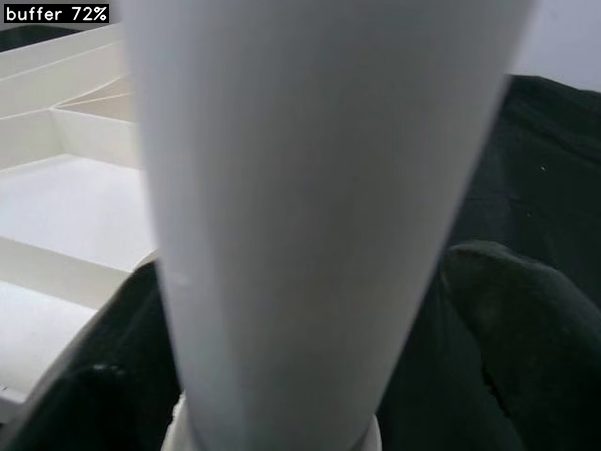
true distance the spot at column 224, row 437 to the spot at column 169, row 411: 0.011 m
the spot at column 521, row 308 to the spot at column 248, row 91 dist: 0.064 m
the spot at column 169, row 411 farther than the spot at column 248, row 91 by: 0.030 m
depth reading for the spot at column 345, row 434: 0.069 m
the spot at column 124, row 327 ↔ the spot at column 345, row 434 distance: 0.043 m
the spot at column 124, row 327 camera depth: 0.062 m
